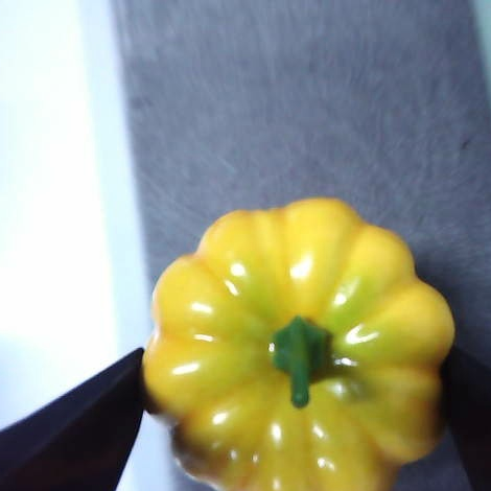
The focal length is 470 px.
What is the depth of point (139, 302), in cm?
20.7
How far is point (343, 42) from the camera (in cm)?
21.0
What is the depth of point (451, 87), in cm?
20.1
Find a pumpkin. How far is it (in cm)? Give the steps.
Pixel: (300, 303)
Edges: (146, 349), (449, 349)
Span in the image = 449 - 146 = 303 px
True span ~ 7.1 cm
Distance = focal length * true span / span in the image = 470 * 7.1 / 303 = 11.0 cm
